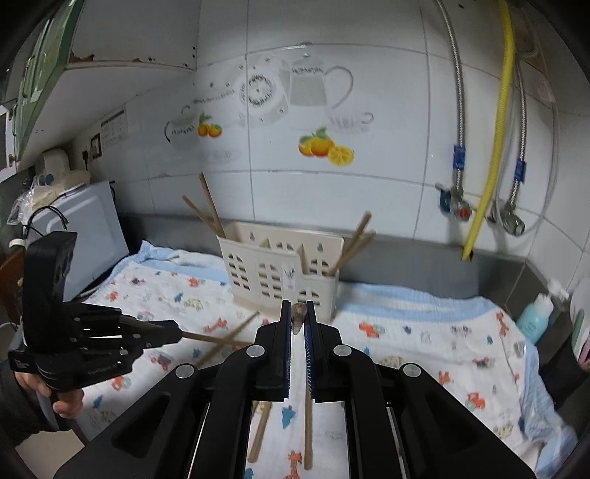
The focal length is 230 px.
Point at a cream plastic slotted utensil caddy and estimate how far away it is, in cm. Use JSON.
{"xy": [273, 265], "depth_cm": 32.7}
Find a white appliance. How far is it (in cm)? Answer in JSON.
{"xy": [101, 238], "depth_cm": 46.6}
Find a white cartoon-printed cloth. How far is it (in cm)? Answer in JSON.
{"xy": [470, 346], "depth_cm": 28.5}
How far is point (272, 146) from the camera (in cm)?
39.5
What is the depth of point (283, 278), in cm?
33.4
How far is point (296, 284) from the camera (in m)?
0.333
